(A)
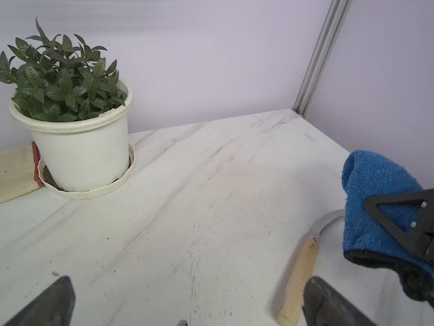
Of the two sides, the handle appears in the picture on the right.
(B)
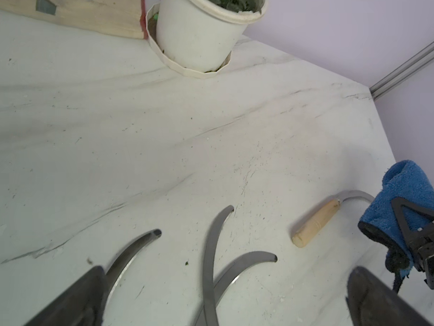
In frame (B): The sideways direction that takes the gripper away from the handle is left.
